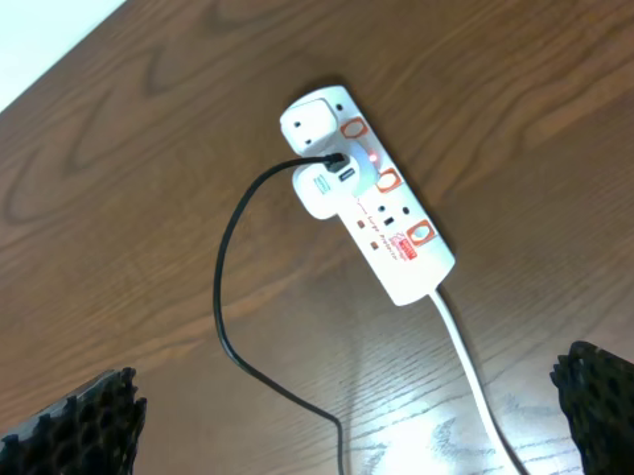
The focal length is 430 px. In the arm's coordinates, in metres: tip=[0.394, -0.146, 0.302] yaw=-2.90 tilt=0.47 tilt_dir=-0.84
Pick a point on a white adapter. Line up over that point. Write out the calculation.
White adapter: pixel (359, 191)
Where the gripper would land: (409, 269)
Error right in the image ≈ -0.040 m
Error up in the image ≈ 0.065 m
Image right, in the arm's axes = (cos(yaw), sin(yaw)) = (cos(-2.90), sin(-2.90)) = (-0.971, -0.239)
Image up, in the arm's axes = (-sin(yaw), cos(yaw)) = (0.239, -0.971)
Move = error right · image right + error up · image up = -0.040 · (-0.971, -0.239) + 0.065 · (0.239, -0.971) = (0.054, -0.054) m
New position = tip + move = (0.394, -0.146) + (0.054, -0.054) = (0.448, -0.200) m
Length of the move = √(0.054² + (-0.054)²) = 0.076 m
Lined up before moving (within 0.02 m)? 0.076 ≥ 0.02, so no
